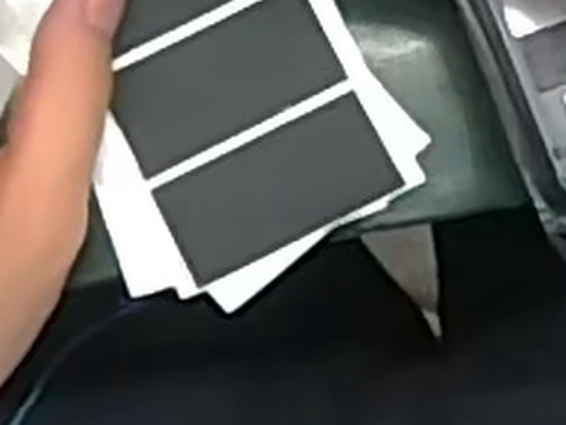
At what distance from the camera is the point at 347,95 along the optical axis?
1.024 feet

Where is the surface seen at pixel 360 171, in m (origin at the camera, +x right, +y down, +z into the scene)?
(0.017, -0.009, 0.311)

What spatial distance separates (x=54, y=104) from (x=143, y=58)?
3.0 cm

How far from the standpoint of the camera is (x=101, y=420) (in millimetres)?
453

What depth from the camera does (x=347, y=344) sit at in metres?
0.48

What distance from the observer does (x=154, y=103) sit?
0.31 metres

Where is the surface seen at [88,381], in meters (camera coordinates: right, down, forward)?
(-0.061, 0.053, 0.452)

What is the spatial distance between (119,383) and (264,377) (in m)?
0.05

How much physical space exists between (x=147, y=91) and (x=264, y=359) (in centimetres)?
17.5

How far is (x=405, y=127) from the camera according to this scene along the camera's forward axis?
312mm

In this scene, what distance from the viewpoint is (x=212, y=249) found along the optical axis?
0.31 metres

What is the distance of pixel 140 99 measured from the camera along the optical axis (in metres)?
0.31

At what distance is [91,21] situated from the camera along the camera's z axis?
297 mm

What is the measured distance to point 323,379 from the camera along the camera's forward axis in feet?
1.56

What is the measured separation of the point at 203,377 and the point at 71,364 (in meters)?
0.04

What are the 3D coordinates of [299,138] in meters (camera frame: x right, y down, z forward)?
(0.004, -0.016, 0.312)
